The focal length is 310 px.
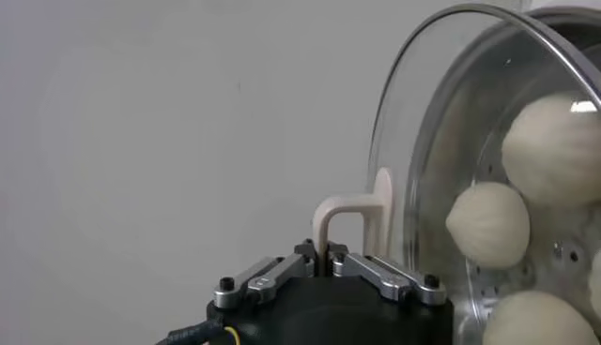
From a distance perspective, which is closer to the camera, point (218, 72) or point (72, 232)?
point (218, 72)

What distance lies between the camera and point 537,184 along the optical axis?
0.20 m

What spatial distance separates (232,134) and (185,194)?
13.7 cm

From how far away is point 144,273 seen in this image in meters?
0.57

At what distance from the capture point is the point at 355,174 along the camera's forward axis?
537mm

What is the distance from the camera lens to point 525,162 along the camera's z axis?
20.4cm

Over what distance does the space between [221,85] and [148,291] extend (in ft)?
1.31

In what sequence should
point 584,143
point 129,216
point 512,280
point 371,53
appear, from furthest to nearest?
point 129,216 → point 371,53 → point 512,280 → point 584,143

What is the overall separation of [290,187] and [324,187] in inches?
2.33

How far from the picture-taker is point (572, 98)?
193 mm

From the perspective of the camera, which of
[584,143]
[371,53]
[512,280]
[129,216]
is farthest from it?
[129,216]

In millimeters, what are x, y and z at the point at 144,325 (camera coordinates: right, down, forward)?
(-303, 286, 580)

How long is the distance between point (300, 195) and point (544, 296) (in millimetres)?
376

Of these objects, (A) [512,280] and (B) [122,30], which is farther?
(B) [122,30]

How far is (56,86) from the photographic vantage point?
535mm

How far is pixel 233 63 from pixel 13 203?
1.565 feet

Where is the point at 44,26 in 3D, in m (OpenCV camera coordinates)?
(-0.447, -0.257, 0.528)

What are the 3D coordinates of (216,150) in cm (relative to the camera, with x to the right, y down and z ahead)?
(-15.2, -4.3, 53.8)

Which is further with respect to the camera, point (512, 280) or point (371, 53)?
point (371, 53)

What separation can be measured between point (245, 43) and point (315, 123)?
17.7 centimetres

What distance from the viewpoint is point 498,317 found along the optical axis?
0.23 meters

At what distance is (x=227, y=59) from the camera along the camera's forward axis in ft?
1.71

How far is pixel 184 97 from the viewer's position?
1.741ft
